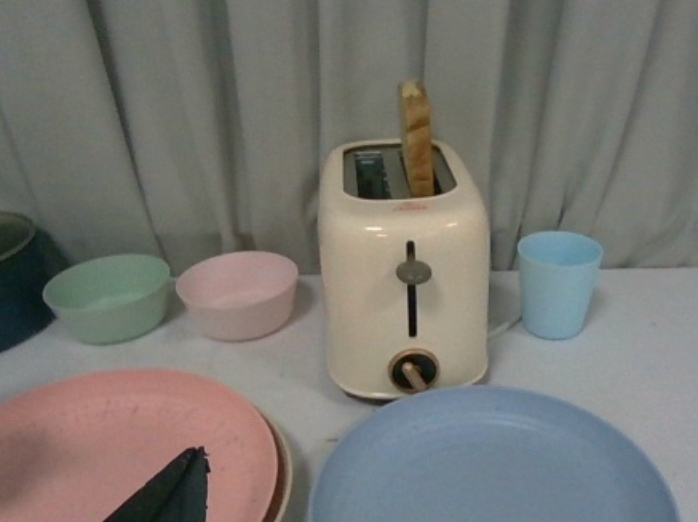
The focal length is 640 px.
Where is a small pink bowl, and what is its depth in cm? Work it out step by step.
Position in the image: (226, 313)
Edge pixels: (179, 296), (293, 296)
Size in pixels = 293 - 179 = 114 px
True size ≈ 11.0 cm
Depth = focal length * true size / size in pixels = 640 * 11.0 / 114 = 61.8 cm
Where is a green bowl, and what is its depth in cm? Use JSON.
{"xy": [98, 316], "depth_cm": 59.8}
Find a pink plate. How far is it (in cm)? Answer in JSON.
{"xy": [66, 449], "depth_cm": 47.0}
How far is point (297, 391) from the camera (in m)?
0.551
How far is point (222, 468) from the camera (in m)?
0.453
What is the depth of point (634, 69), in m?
0.584
